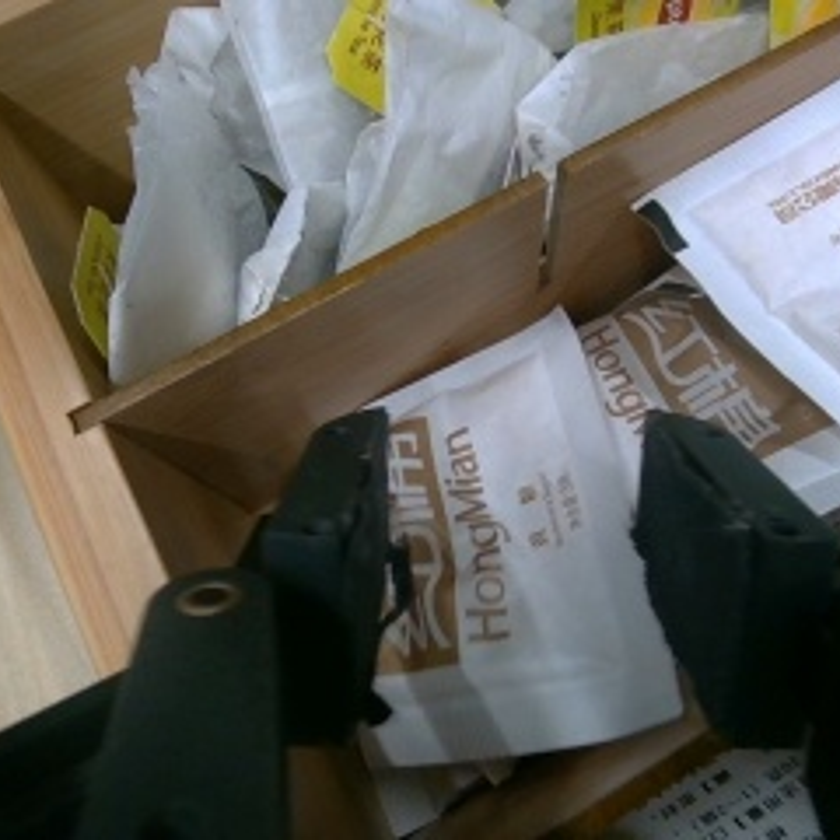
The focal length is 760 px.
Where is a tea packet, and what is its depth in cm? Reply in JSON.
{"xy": [526, 663], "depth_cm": 10.7}
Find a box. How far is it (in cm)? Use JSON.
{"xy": [155, 460], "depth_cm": 11.2}
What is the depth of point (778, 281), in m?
0.116
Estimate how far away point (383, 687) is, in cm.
11.0
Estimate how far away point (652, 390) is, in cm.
12.9
